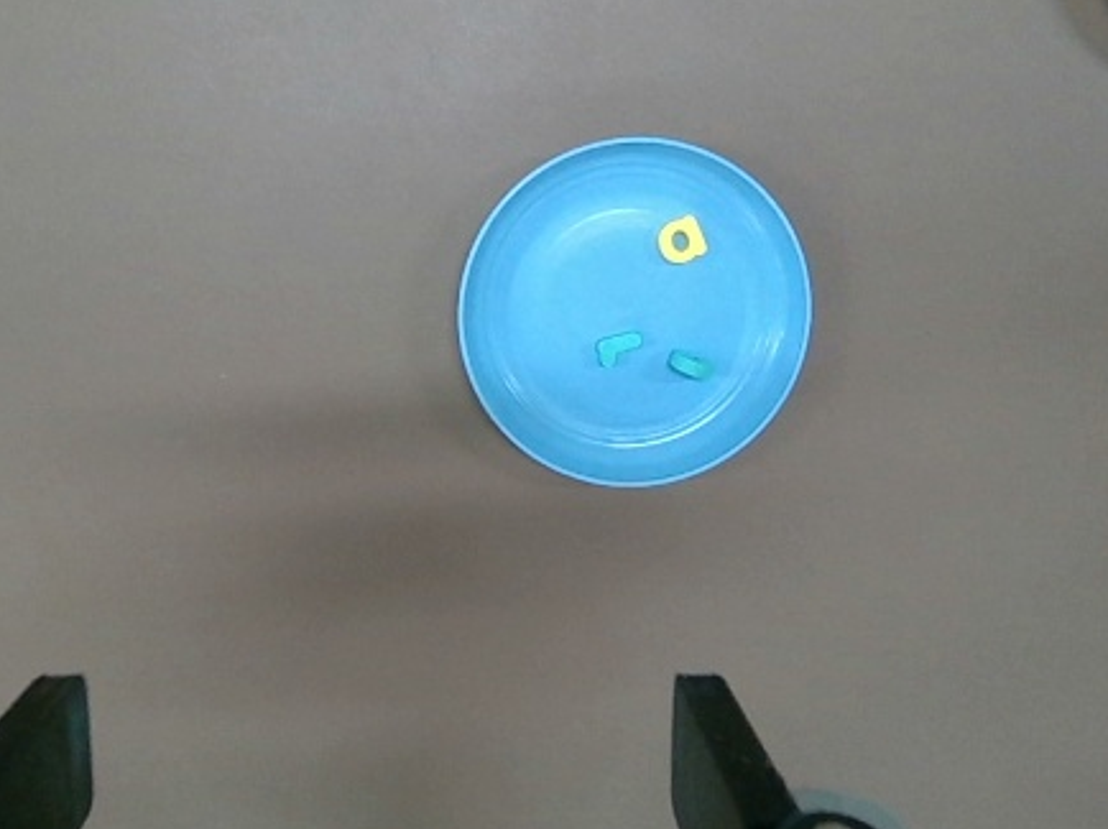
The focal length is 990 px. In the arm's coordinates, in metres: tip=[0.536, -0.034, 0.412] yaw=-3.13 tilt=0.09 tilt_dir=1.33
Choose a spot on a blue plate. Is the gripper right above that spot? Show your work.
Blue plate: pixel (573, 274)
Spot straight below the gripper: (445, 302)
Gap right in the image ≈ 0.073 m
Gap up in the image ≈ 0.016 m
Image right, in the arm's axes = (cos(yaw), sin(yaw)) = (cos(-3.13), sin(-3.13)) = (-1.000, -0.012)
Image up, in the arm's axes = (-sin(yaw), cos(yaw)) = (0.012, -1.000)
Move = gap right × image right + gap up × image up = 0.073 × (-1.000, -0.012) + 0.016 × (0.012, -1.000) = (-0.073, -0.017) m
Goal = tip + move = (0.536, -0.034) + (-0.073, -0.017) = (0.463, -0.051) m
Distance to move = √((-0.073)² + (-0.017)²) = 0.075 m
Lined up (within 0.02 m)? 0.075 ≥ 0.02, so no
